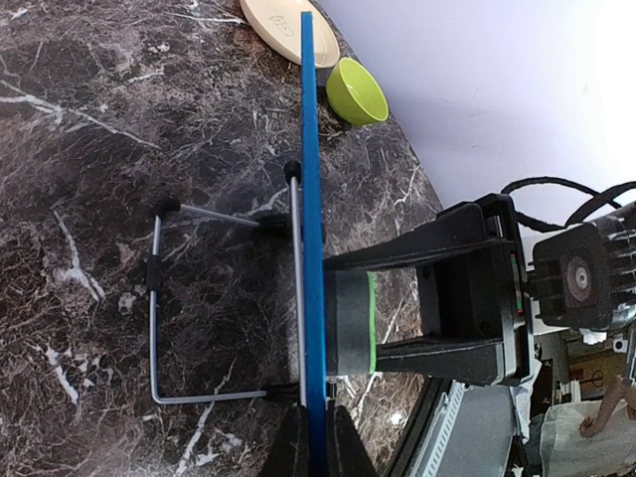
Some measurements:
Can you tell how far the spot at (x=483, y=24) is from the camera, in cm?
The depth is 52.5 cm.
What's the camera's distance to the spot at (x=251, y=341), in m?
Estimated at 0.277 m.
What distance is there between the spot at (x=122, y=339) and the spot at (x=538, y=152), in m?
Straight line: 0.754 m.
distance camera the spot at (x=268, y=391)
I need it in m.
I'd estimate 0.262 m.
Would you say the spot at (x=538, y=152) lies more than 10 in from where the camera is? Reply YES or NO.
YES.
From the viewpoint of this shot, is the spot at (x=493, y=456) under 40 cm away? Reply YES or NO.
NO.
